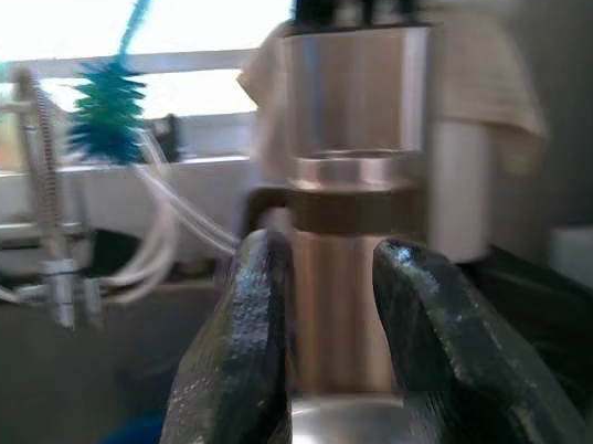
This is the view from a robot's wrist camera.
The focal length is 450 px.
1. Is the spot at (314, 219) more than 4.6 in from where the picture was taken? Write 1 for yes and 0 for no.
1
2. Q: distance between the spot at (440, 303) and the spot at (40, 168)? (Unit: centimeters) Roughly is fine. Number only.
36
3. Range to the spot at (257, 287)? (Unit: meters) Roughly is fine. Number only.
0.07
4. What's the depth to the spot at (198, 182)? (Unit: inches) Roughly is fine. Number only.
21
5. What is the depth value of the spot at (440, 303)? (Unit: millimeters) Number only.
69
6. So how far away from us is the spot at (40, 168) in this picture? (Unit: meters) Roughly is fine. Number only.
0.34
